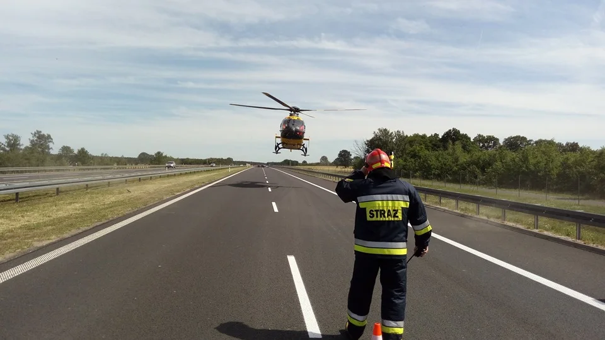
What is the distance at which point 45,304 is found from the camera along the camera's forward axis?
5.10 meters

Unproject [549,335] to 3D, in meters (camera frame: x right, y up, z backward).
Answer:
(2.56, -1.71, -4.40)

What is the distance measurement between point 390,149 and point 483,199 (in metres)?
53.6

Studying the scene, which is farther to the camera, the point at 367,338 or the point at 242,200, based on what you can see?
the point at 242,200

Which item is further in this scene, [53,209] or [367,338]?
[53,209]

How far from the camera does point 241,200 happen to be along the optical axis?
19.6 m

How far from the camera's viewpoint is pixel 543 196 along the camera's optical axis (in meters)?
27.9

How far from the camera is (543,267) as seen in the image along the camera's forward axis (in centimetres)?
749

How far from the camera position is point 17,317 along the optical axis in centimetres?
470

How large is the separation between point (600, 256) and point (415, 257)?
12.6 feet

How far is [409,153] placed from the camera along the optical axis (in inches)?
2835

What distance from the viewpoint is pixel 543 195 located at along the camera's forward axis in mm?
28438

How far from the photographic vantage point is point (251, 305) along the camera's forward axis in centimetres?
522

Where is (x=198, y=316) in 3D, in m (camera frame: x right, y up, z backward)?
(-1.18, -1.66, -4.81)

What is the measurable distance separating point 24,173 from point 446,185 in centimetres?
4464

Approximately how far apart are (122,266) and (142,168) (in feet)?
234

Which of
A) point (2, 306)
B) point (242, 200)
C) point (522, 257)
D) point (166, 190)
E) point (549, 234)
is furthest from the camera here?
point (166, 190)

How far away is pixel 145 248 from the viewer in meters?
8.52

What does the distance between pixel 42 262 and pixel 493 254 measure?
27.4 ft

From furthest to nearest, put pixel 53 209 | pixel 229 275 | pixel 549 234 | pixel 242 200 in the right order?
pixel 242 200 → pixel 53 209 → pixel 549 234 → pixel 229 275

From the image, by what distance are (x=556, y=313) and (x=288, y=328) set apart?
3.22m

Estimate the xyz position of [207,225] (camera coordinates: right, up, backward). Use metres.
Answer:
(-2.63, -1.53, -11.73)
